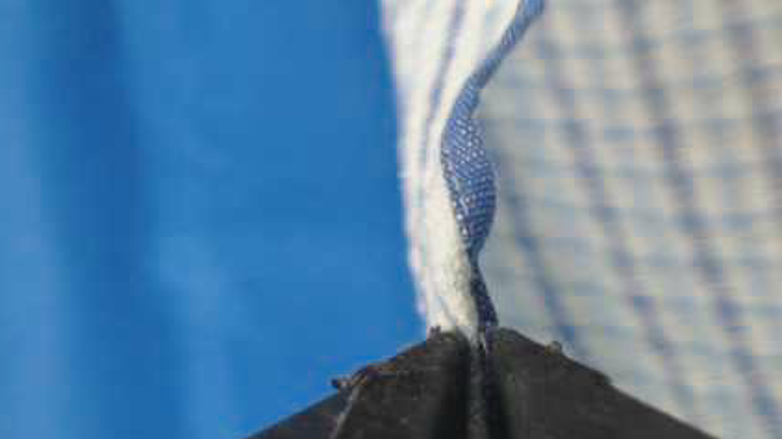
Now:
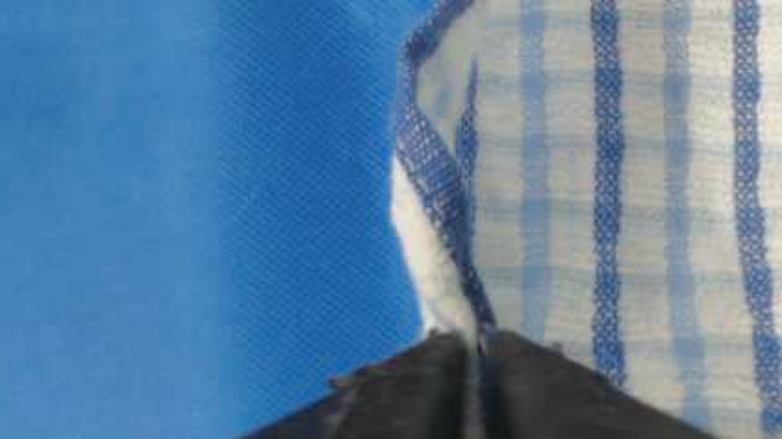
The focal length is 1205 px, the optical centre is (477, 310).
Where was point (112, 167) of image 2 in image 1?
out of view
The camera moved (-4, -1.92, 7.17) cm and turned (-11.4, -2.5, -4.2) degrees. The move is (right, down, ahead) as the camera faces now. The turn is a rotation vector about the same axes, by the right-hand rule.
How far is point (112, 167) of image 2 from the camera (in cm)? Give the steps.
Match in image 1: out of view, so can't triangulate
Estimated depth: about 22.7 cm
